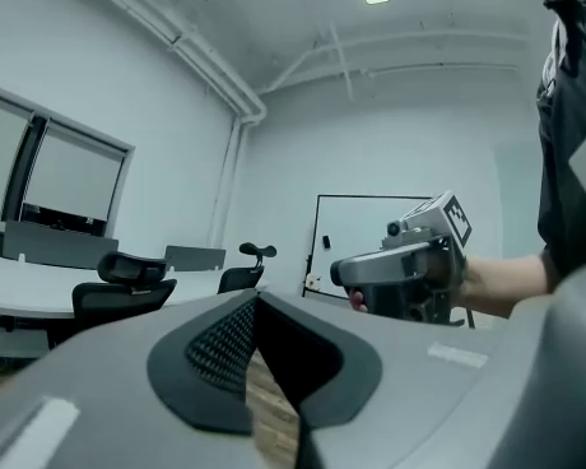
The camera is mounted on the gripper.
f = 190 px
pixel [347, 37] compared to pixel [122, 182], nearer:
Pixel [122, 182].
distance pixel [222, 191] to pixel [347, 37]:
2.39 meters.
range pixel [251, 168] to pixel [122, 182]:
1.56 meters.
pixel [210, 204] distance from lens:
2.05 meters.
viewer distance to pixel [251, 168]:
2.36 meters.
